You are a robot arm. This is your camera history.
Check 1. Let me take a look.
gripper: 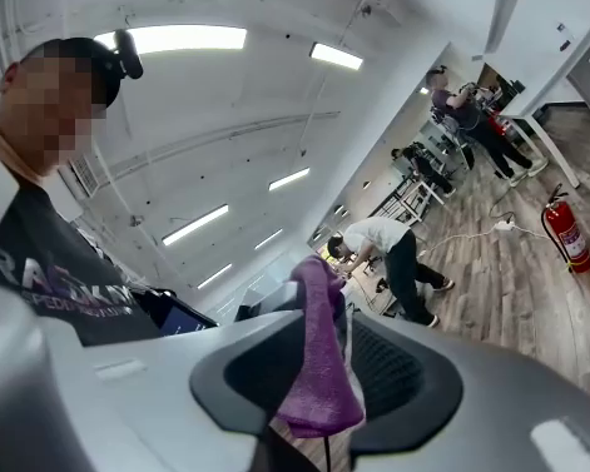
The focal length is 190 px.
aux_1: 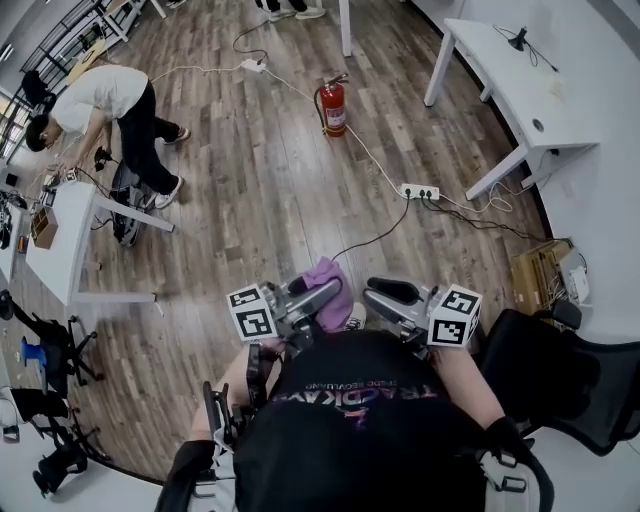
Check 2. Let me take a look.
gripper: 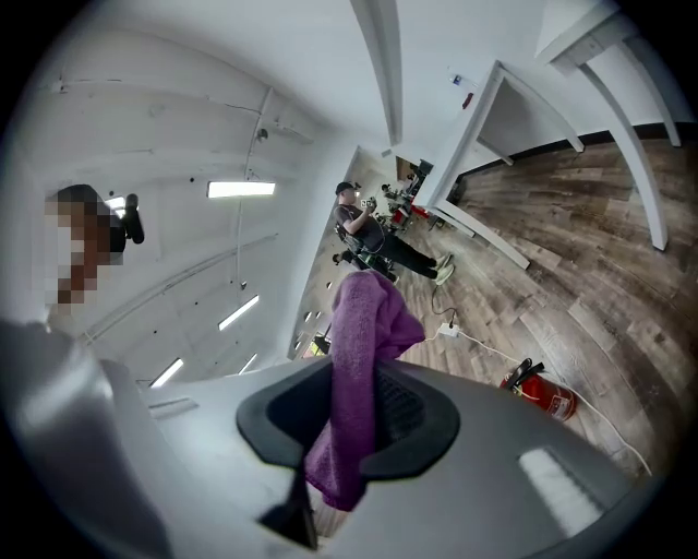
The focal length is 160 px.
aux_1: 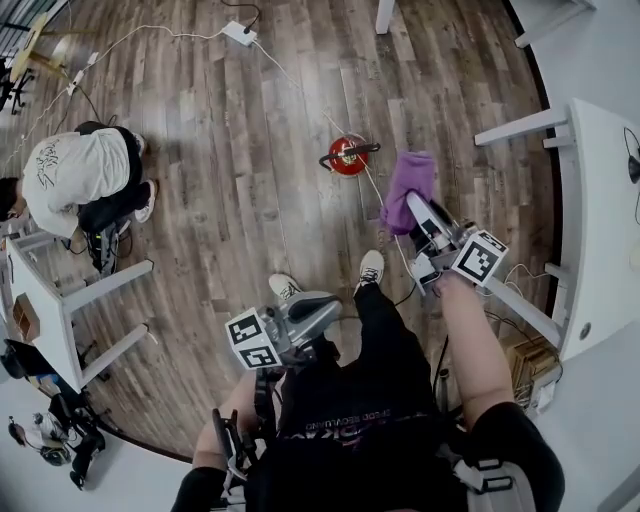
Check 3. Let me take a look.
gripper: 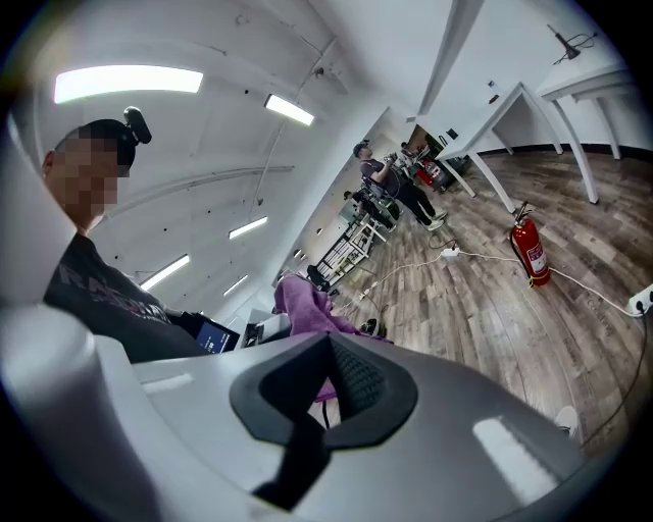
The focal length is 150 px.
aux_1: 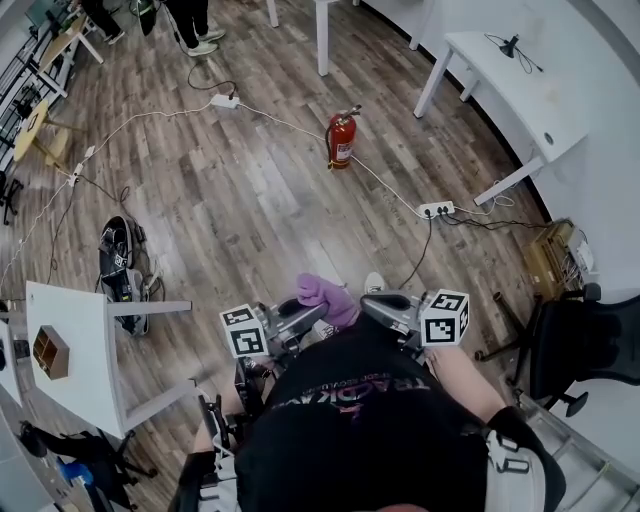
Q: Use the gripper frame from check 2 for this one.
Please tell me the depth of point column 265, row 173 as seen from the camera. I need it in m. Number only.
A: 2.46
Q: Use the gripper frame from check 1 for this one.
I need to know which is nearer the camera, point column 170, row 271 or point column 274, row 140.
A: point column 274, row 140
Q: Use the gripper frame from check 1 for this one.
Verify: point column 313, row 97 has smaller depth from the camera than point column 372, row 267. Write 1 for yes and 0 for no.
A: 1
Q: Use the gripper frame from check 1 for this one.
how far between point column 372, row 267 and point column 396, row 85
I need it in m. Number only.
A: 4.05
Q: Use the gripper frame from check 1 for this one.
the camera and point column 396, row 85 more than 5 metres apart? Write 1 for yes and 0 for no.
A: 0
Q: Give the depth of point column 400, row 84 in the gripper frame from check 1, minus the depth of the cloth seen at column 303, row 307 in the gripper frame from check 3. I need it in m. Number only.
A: 2.58
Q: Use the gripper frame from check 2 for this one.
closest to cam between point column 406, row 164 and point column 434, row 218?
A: point column 434, row 218
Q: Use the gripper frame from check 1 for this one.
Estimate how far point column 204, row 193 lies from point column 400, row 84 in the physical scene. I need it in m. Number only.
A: 4.54
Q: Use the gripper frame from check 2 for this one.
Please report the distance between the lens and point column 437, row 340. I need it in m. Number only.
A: 1.28
